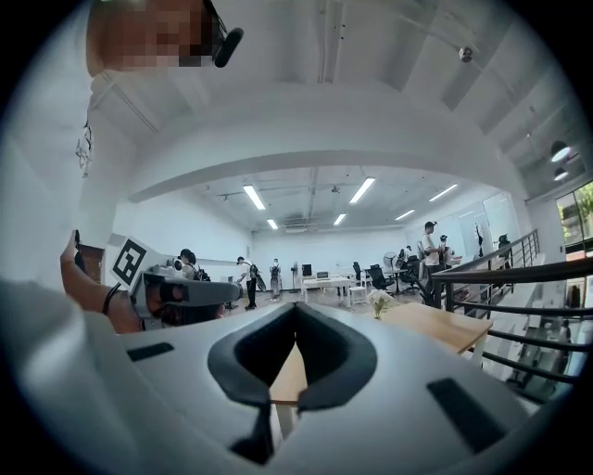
How far back from the lens is the flowers at pixel 378,300 in feet? Answer in JSON. Answer: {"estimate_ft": 2.2}
Could you estimate how far the surface at 181,177 is from the camera in feet? Answer in JSON. Answer: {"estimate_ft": 3.6}
please estimate depth for the surface at 381,302
(Unit: feet) Answer in JSON. Answer: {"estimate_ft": 2.2}
Along the viewing direction, how far away is the surface at 301,189 in feet? Answer in JSON. Answer: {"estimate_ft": 12.8}
Can you tell how far the surface at 208,246 is from the camera in feet? Answer in JSON. Answer: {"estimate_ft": 11.2}
Of the surface at 361,244 and the surface at 201,245, is the latter farther from the camera? Answer in JSON. Answer: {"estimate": false}
Distance between the surface at 301,189 and the flowers at pixel 378,300 please
(Unit: feet) Answer in JSON. Answer: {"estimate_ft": 12.0}
